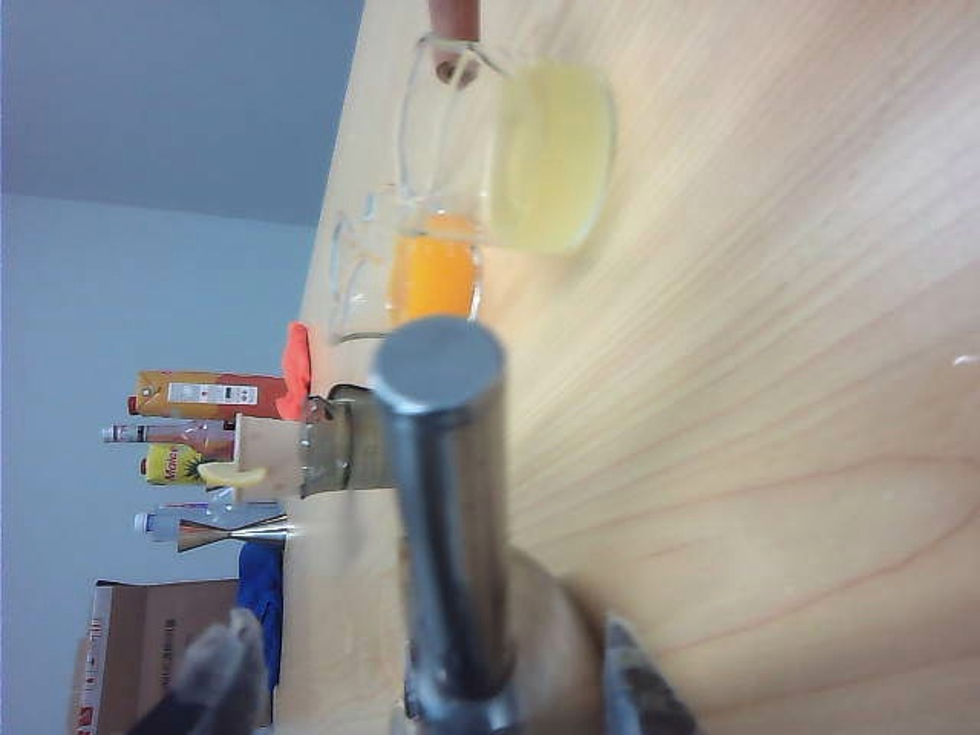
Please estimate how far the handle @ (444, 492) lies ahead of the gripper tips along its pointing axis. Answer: Approx. 1.5 centimeters.
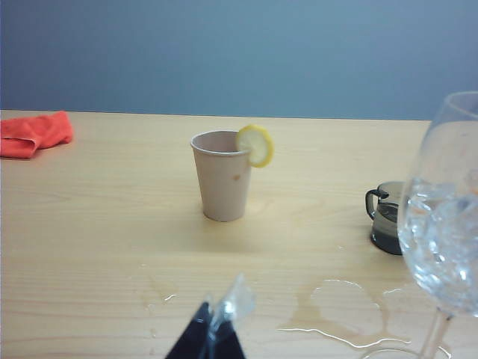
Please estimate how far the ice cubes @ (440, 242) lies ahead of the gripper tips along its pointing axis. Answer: Approx. 5.9 centimeters.
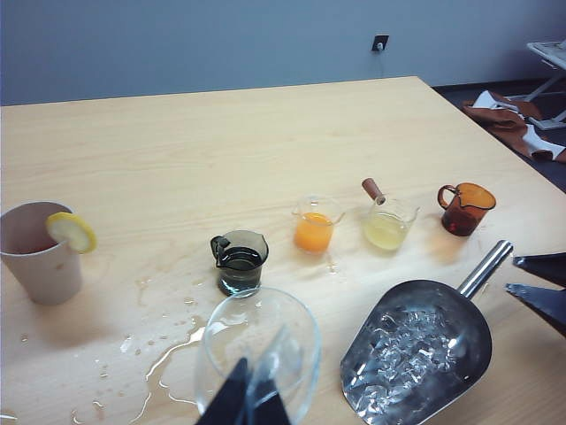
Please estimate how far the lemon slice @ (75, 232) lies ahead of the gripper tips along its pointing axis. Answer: Approx. 25.6 centimeters.
